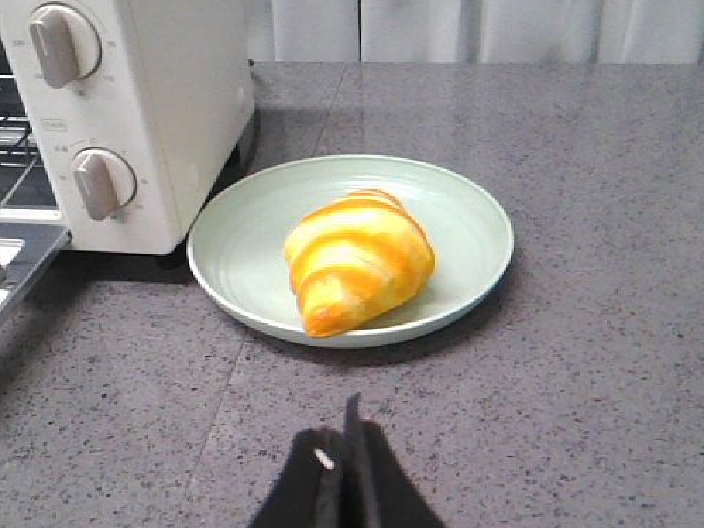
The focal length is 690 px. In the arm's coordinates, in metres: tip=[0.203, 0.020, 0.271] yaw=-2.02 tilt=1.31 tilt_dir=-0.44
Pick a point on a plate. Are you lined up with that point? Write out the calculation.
Plate: at (459, 228)
Where the gripper would land if lowered vertically: below the image
Error right in the image: about 0.072 m
Error up in the image: about 0.311 m
Image right, in the arm's axes = (cos(yaw), sin(yaw)) = (cos(-2.02), sin(-2.02)) = (-0.434, -0.901)
Image up, in the arm's axes = (-sin(yaw), cos(yaw)) = (0.901, -0.434)
Move = error right * image right + error up * image up = 0.072 * (-0.434, -0.901) + 0.311 * (0.901, -0.434) = (0.249, -0.200) m
Goal = tip + move = (0.203, 0.020) + (0.249, -0.200) = (0.452, -0.180) m
Distance to move = sqrt(0.249^2 + (-0.200)^2) = 0.319 m
Lined up (within 0.02 m)? 0.319 >= 0.02, so no
